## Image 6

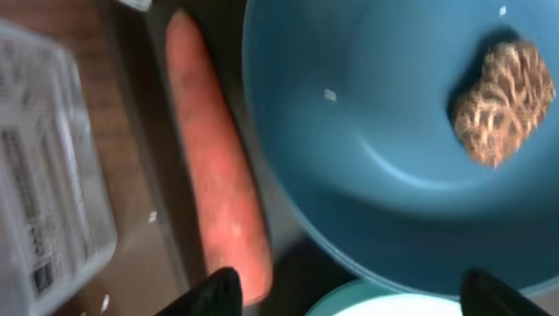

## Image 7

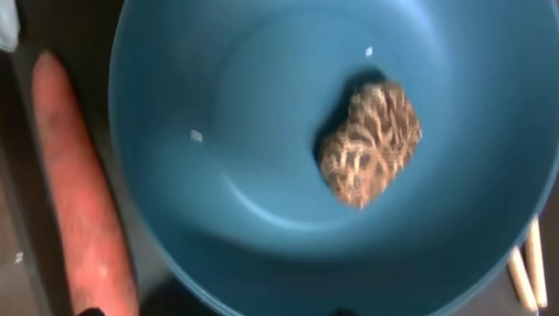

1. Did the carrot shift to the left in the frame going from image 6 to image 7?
yes
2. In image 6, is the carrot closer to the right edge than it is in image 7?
yes
